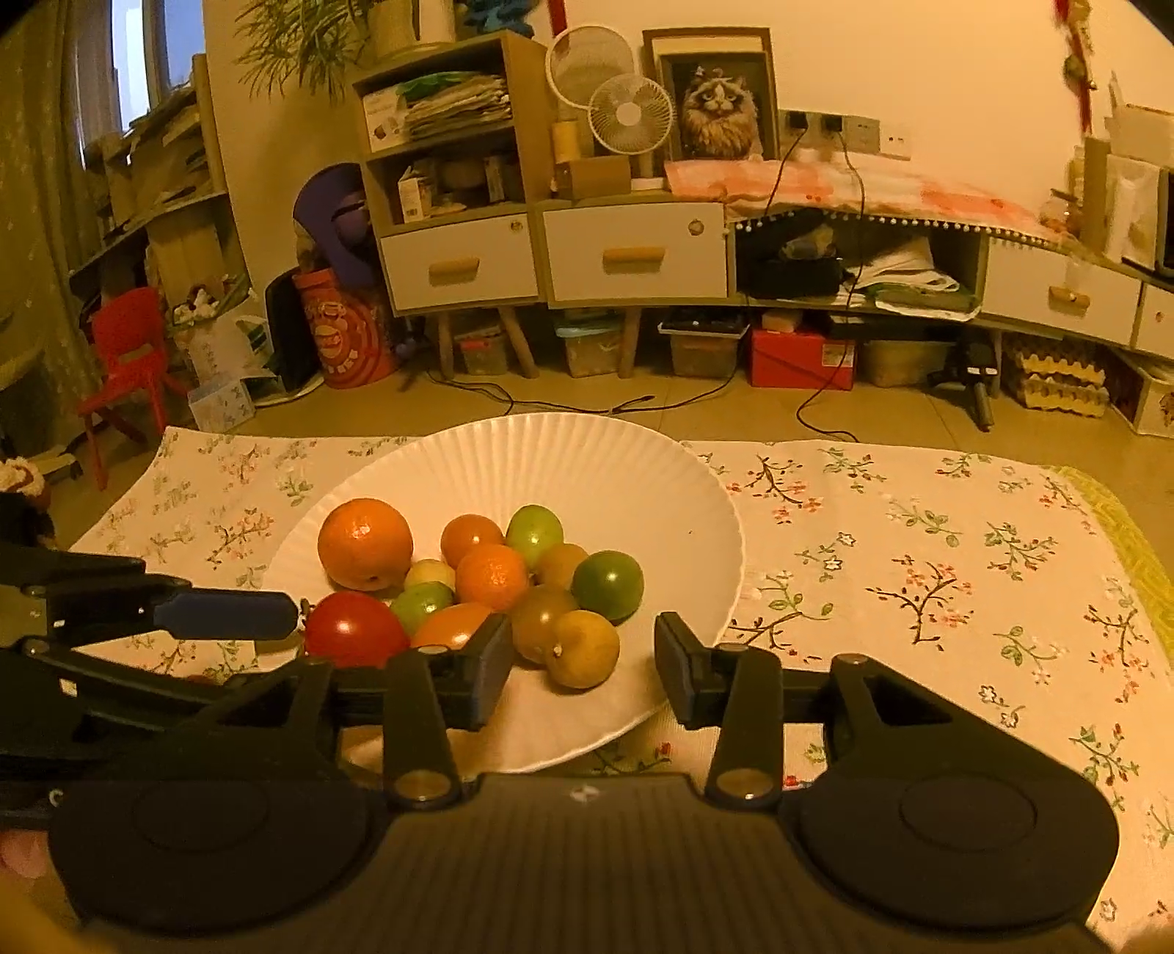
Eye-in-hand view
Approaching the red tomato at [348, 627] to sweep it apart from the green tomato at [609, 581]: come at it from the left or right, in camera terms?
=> right
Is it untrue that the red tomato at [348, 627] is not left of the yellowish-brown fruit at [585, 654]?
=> yes
